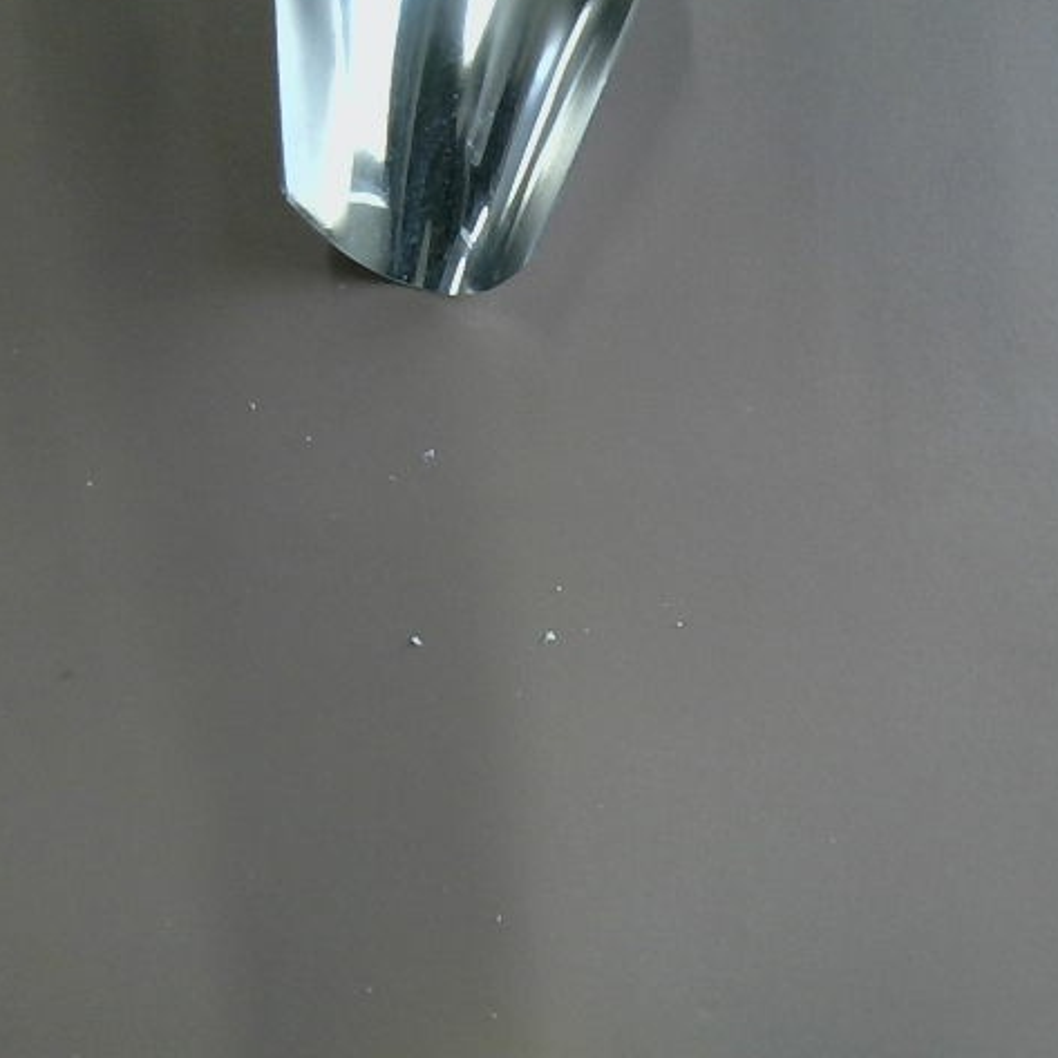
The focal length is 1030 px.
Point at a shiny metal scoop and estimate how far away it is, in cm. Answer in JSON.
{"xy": [437, 101], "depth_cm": 27.3}
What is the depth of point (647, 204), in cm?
29.6
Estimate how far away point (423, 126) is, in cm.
27.5
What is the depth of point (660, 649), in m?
0.307
